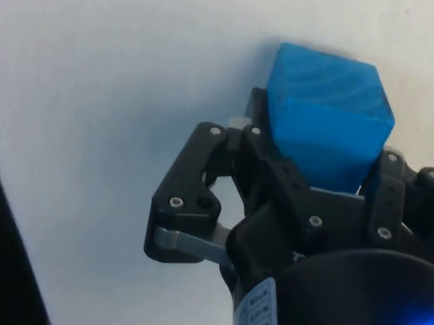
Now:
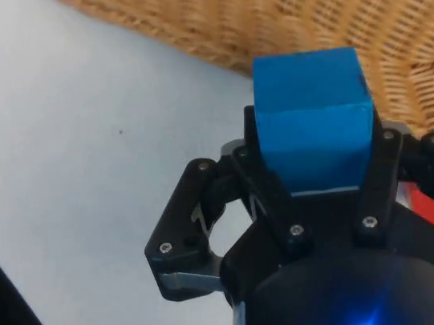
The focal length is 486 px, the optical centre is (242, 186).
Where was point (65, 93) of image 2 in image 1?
out of view
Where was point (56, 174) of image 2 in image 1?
[160, 94]
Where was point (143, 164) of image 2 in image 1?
hidden
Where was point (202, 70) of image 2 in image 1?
out of view
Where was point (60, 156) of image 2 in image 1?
[179, 66]
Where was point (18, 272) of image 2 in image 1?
[36, 225]
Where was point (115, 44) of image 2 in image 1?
out of view
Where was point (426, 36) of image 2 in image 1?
out of view
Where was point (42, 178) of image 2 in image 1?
[136, 95]
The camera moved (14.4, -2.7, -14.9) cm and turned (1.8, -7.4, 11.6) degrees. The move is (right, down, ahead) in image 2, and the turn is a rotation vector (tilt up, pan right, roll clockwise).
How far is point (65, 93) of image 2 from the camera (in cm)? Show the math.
Match in image 1: out of view, so can't triangulate
Estimated depth ≈ 38.0 cm
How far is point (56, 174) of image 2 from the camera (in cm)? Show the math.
Match in image 1: (160, 94)
Lens distortion: small
Without the rotation = (160, 94) rotated by (-1.8, 7.4, -11.6) degrees = (208, 123)
Shift in x = 208 − 56 = 152 px
Pixels from centre = 208 − 242 = -34 px
Depth = (focal length × move right − pixels from centre × move ahead) ÷ shift = (486 × 14.4 − (-34) × (-14.9)) ÷ 152 = (6998.4 − 506.6) ÷ 152 = 6491.8 ÷ 152 = 42.7 cm
